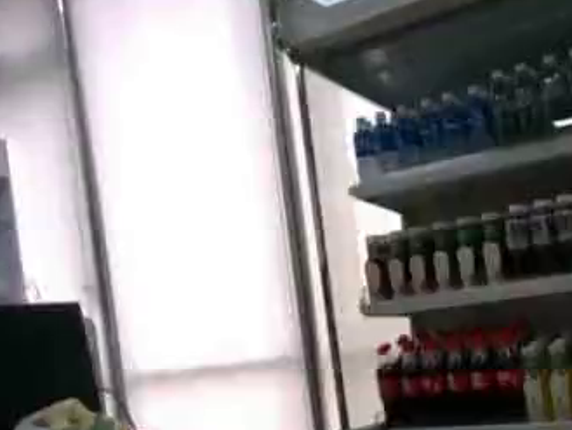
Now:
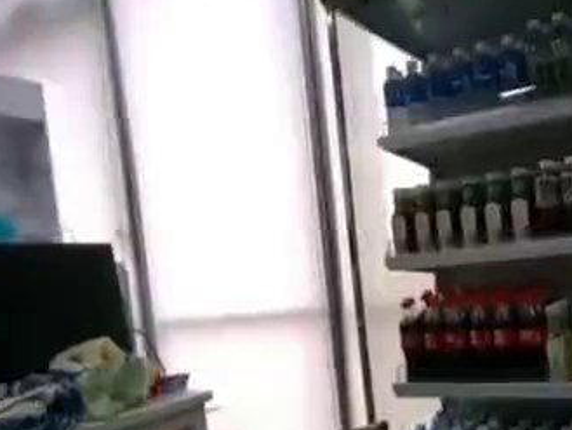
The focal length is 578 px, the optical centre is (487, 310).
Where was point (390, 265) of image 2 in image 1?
[365, 311]
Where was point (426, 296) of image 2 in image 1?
[402, 341]
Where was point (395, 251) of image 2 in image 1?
[370, 297]
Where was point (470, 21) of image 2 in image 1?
[435, 73]
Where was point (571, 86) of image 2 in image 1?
[536, 132]
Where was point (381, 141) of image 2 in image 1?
[353, 190]
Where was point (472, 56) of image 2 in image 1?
[439, 106]
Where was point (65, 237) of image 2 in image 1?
[29, 296]
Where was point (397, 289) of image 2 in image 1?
[372, 335]
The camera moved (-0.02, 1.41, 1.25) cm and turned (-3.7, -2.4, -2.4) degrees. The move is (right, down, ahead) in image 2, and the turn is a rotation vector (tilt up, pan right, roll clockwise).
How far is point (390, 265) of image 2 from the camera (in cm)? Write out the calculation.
In image 1: (365, 311)
Lens distortion: small
Without the rotation = (365, 311) rotated by (3.7, 2.4, 2.4) degrees = (391, 269)
Shift in y = 269 - 265 = 4 px, too small to triangulate
Estimated depth ≈ 167.5 cm
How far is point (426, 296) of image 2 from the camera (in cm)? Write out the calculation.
In image 1: (402, 341)
Lens distortion: small
Without the rotation = (402, 341) rotated by (3.7, 2.4, 2.4) degrees = (426, 301)
Shift in y = 301 - 296 = 5 px, too small to triangulate
Estimated depth ≈ 172.3 cm
